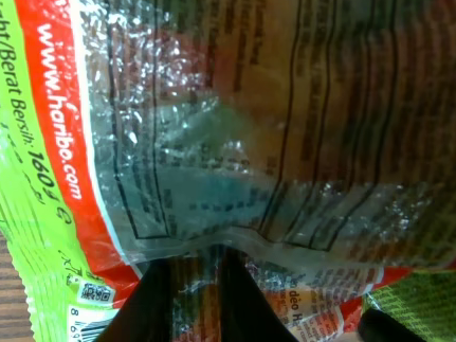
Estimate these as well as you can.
According to the wrist camera, the packet at (272, 108) sits relative to the claw's center line at 55 millimetres up.
The range from the camera to the packet at (272, 108) is 52 millimetres.
The packet at (272, 108) lies to the gripper's right.
